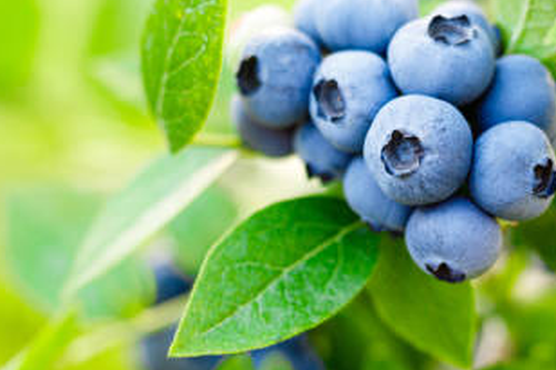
Does the blueberry at pixel (417, 150) sit beyond the 9.4 cm mark from the camera? Write 1 for yes and 0 for no. Answer: 1
Does the blueberry cluster at pixel (407, 116) sit beyond the 30 cm mark from the camera? Write 1 for yes and 0 for no. Answer: 0
Does the spot at pixel (444, 210) sit beyond the 10 cm mark from the camera? Write 1 for yes and 0 for no. Answer: 1
Does the spot at pixel (398, 293) sit beyond the 43 cm mark from the camera? Write 1 for yes and 0 for no. Answer: 0
